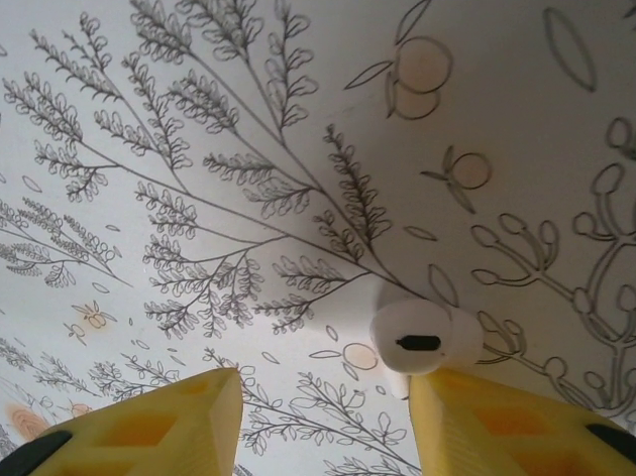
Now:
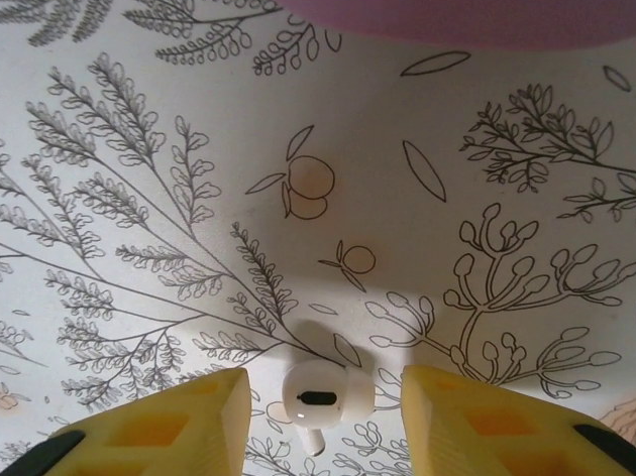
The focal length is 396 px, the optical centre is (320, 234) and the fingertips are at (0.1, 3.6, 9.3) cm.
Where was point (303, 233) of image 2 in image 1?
[406, 137]
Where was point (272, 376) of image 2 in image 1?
[353, 312]
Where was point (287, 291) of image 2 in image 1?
[380, 210]
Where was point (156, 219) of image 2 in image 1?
[247, 122]
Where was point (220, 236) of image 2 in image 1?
[312, 142]
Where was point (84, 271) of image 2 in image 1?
[171, 184]
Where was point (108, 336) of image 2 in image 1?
[189, 257]
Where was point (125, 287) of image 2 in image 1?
[210, 202]
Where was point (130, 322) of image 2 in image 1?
[212, 241]
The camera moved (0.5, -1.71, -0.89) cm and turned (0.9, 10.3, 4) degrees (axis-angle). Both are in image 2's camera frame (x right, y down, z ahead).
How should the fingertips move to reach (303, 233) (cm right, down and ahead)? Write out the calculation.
Same point in image 1: (406, 137)
Lens distortion: small
Without the rotation = (406, 137) rotated by (-0.9, -10.3, -4) degrees = (327, 142)
Disparity in y = 142 − 233 = -91 px
Pixels from centre = 142 − 234 = -92 px
Depth = (focal length × move down − pixels from centre × move ahead) ÷ disparity = (396 × (-1.71) − (-92) × (-0.89)) ÷ (-91) = (-677.16 − 81.88) ÷ (-91) = -759.04 ÷ (-91) = 8.3 cm
Right of the camera = (x − centre x) × depth ÷ focal length = (303 − 320) × 8.3 ÷ 396 = -0.4 cm
Down from the camera = (y − centre y) × depth ÷ focal length = (233 − 234) × 8.3 ÷ 396 = 0.0 cm
From the fingertips = (right, down, depth) − fingertips = (-0.4, 0.0, 8.3) − (0.1, 3.6, 9.3) = (-0.5, -3.6, -1.0) cm
Would the fingertips close on that exact spot? no
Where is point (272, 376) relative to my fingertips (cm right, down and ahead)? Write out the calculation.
Same point in image 1: (353, 312)
Lens distortion: small
Without the rotation = (353, 312) rotated by (-0.9, -10.3, -4) degrees = (287, 318)
Disparity in y = 318 − 376 = -58 px
Pixels from centre = 318 − 234 = 84 px
Depth = (focal length × move down − pixels from centre × move ahead) ÷ disparity = (396 × (-1.71) − 84 × (-0.89)) ÷ (-58) = (-677.16 − (-74.76)) ÷ (-58) = -602.4 ÷ (-58) = 10.4 cm
Right of the camera = (x − centre x) × depth ÷ focal length = (272 − 320) × 10.4 ÷ 396 = -1.3 cm
Down from the camera = (y − centre y) × depth ÷ focal length = (376 − 234) × 10.4 ÷ 396 = 3.7 cm
From the fingertips = (right, down, depth) − fingertips = (-1.3, 3.7, 10.4) − (0.1, 3.6, 9.3) = (-1.4, 0.1, 1.1) cm
Would the fingertips close on that exact spot? maybe
